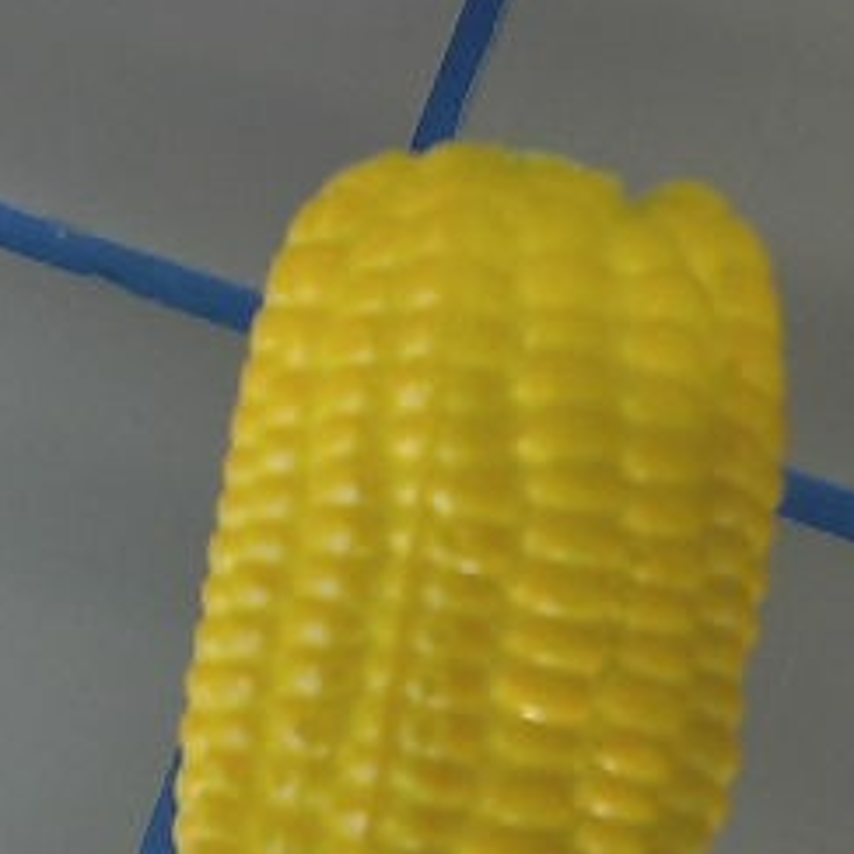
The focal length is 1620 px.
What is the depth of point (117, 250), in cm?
36.6
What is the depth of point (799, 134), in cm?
33.7
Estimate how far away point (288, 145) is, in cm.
36.1
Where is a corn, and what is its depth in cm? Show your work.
Pixel: (495, 533)
Edges: (190, 696), (729, 779)
Span in pixels = √((729 − 190)² + (779 − 696)²) = 545 px
Physical span ≈ 4.7 cm
Depth = focal length × physical span ÷ span in pixels = 1620 × 4.7 ÷ 545 = 14.0 cm
